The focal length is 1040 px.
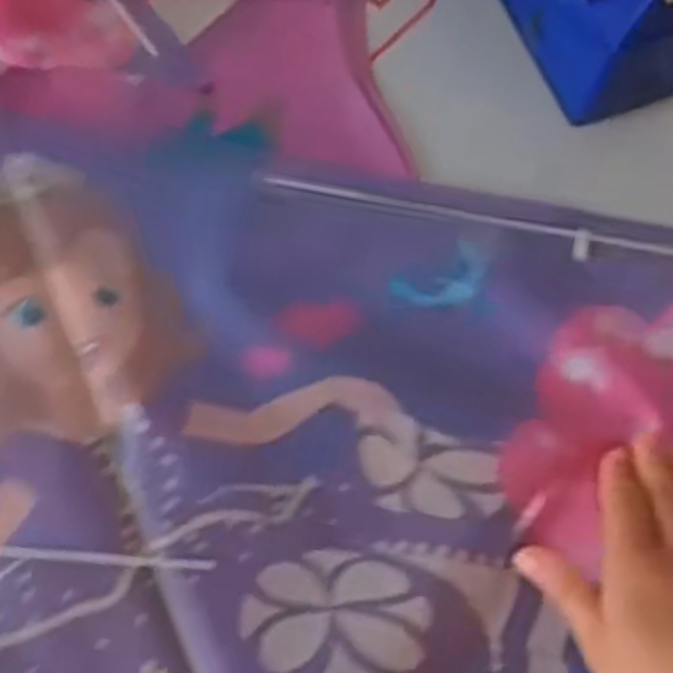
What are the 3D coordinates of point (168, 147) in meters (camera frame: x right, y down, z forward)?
(-0.095, -0.106, 0.585)

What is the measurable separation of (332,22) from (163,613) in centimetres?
35.2

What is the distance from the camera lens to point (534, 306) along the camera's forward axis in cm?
56.5

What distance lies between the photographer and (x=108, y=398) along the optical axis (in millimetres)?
511

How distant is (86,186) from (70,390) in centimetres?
12.1

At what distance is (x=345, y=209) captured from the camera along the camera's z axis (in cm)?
58.1

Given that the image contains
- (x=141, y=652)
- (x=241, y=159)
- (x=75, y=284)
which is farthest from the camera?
(x=241, y=159)

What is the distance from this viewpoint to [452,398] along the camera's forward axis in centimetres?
53.5

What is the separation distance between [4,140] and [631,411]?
363mm

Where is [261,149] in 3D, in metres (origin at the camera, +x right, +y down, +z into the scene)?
(-0.044, -0.105, 0.591)

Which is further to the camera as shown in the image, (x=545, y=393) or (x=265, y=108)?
(x=265, y=108)

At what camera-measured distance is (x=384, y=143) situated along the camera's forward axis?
599 millimetres

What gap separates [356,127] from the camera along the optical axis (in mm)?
598

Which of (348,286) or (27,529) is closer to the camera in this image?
(27,529)

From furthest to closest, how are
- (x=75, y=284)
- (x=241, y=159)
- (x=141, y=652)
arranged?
(x=241, y=159)
(x=75, y=284)
(x=141, y=652)

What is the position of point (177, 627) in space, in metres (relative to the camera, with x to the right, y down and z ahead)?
(-0.074, 0.136, 0.472)

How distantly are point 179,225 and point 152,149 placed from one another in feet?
0.169

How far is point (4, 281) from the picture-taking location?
20.94 inches

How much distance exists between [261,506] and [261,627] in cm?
5.9

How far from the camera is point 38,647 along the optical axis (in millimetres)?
463

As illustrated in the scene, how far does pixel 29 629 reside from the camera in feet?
1.524

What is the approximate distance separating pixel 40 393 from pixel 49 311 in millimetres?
45
